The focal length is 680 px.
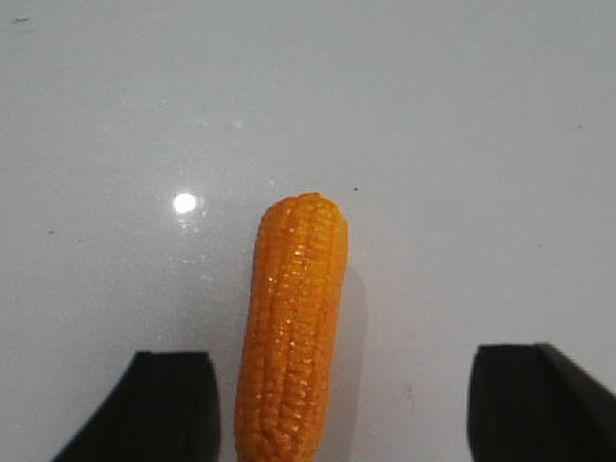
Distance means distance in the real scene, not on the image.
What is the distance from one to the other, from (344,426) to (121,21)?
0.288 m

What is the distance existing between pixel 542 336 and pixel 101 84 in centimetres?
28.7

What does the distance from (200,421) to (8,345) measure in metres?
0.269

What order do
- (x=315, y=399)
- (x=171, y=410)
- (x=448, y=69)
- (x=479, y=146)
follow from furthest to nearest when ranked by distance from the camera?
1. (x=448, y=69)
2. (x=479, y=146)
3. (x=315, y=399)
4. (x=171, y=410)

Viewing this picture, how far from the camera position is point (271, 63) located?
415 millimetres

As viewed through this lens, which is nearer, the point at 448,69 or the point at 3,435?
the point at 3,435

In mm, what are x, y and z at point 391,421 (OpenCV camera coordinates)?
(38, 87, 312)

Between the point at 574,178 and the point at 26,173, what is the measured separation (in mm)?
302

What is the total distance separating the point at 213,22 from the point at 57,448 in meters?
0.266

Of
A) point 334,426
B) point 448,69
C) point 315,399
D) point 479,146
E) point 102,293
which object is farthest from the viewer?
point 448,69

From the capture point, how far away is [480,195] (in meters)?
0.368

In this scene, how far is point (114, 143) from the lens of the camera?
15.29 inches

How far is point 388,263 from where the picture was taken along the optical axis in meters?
0.350

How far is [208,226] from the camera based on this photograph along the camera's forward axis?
362mm

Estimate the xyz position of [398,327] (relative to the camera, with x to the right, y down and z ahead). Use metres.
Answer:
(0.044, 0.048, 0.333)

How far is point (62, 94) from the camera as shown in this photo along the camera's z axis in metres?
0.406

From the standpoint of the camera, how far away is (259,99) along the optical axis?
40.2cm

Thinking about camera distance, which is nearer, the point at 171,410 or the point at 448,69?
the point at 171,410

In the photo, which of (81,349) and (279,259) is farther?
(81,349)

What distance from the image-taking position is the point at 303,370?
286mm

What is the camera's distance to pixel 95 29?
1.413 feet

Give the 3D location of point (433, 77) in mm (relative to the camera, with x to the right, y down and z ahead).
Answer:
(76, -93, 408)

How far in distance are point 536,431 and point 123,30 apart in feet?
1.313
